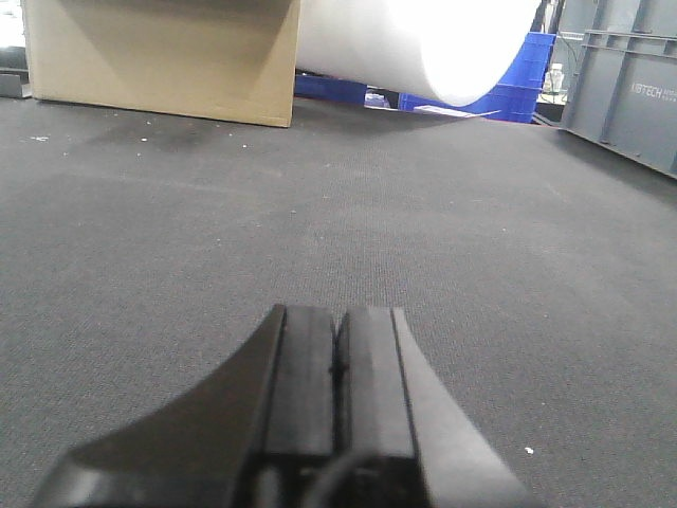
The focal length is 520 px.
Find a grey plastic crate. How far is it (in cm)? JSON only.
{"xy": [621, 108], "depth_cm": 102.5}
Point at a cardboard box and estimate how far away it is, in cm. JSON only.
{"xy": [209, 58], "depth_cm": 91.3}
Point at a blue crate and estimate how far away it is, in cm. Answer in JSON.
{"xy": [313, 87], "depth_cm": 128.8}
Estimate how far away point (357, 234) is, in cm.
53.8
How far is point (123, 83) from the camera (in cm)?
92.0
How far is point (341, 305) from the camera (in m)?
0.404
